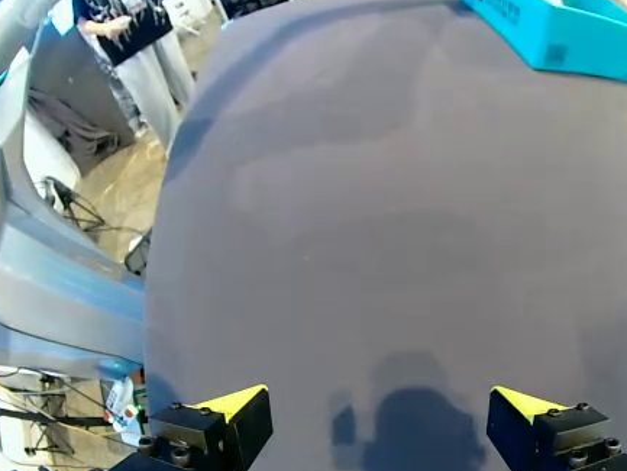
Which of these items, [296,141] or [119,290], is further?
[119,290]

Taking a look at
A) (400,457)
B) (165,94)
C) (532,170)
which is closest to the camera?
(400,457)

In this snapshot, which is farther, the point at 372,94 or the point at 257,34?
the point at 257,34

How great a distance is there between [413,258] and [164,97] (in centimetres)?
166.5

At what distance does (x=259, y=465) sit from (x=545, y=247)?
0.372 m

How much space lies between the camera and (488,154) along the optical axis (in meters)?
0.313

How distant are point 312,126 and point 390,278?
0.807 ft

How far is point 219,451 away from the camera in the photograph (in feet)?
0.225

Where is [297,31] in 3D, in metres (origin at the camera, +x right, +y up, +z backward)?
(-0.065, 0.477, -0.599)

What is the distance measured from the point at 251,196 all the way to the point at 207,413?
32.6 cm

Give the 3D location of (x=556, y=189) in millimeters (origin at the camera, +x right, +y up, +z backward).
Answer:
(273, 66, -268)

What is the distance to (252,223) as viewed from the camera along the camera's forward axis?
36.4 centimetres

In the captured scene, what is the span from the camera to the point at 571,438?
0.042 m

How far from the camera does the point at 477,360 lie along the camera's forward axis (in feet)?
0.734

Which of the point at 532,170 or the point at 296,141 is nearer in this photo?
the point at 532,170

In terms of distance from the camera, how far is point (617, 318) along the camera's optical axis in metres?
0.185

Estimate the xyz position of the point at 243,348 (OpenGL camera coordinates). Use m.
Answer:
(-0.077, -0.114, -0.298)

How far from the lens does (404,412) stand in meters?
0.224

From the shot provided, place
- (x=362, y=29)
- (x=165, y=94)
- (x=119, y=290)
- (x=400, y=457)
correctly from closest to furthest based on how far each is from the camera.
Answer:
(x=400, y=457) → (x=362, y=29) → (x=119, y=290) → (x=165, y=94)

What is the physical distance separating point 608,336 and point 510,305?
123 millimetres

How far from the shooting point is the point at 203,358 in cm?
30.9

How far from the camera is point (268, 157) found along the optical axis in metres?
0.408
